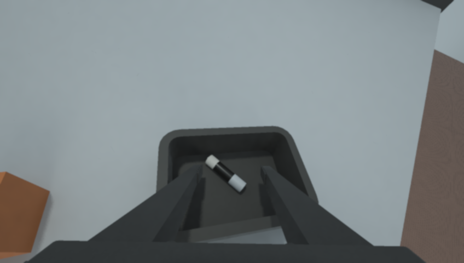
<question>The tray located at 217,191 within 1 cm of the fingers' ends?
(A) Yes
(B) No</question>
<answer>(B) No</answer>
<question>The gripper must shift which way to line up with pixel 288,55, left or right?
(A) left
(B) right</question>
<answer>(B) right</answer>
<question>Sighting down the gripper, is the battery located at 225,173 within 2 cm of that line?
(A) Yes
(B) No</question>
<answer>(A) Yes</answer>
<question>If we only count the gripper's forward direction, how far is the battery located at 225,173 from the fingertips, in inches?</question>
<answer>0.4 in</answer>
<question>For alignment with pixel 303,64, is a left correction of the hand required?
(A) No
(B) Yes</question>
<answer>(A) No</answer>
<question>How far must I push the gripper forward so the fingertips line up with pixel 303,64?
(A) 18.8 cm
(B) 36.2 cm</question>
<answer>(A) 18.8 cm</answer>
